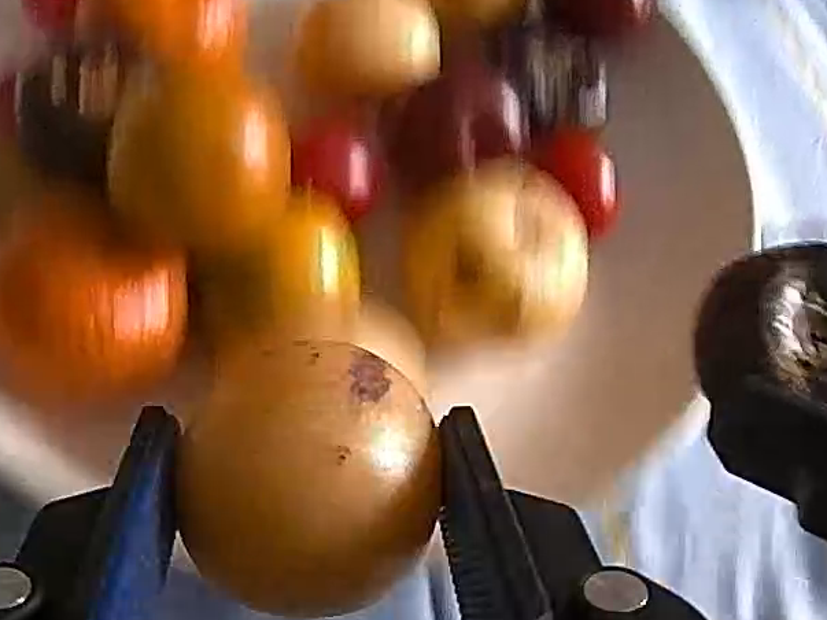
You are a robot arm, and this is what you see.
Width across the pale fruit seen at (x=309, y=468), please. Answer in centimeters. ~3.6 cm
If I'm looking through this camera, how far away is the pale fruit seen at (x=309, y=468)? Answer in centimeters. ~10.3 cm
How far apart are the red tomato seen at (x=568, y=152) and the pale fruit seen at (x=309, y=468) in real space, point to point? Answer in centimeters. ~14.4 cm
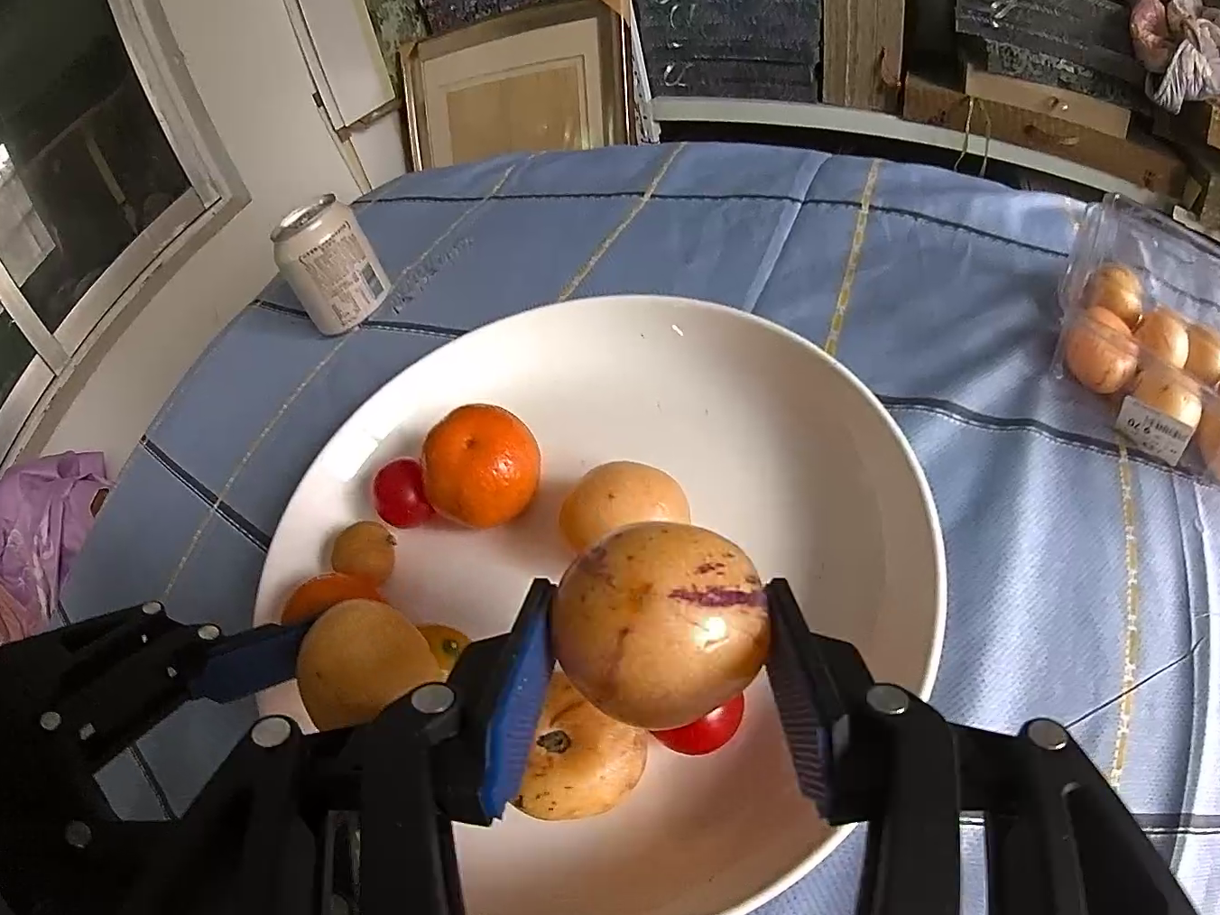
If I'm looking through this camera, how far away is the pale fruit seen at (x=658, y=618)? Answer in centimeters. ~9.5 cm
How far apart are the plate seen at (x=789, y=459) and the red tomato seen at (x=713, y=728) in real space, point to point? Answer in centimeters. ~10.8 cm
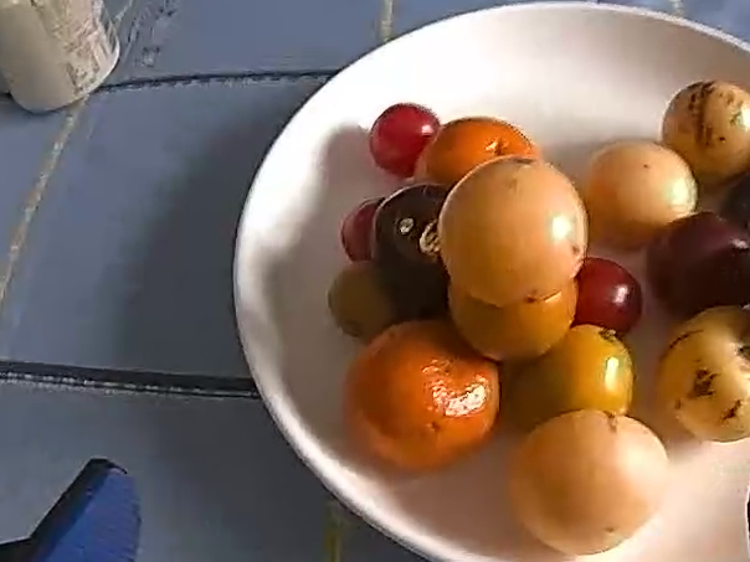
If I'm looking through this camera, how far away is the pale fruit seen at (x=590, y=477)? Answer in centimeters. ~19.5 cm
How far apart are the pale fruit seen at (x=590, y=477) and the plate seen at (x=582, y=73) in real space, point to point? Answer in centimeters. ~20.1 cm
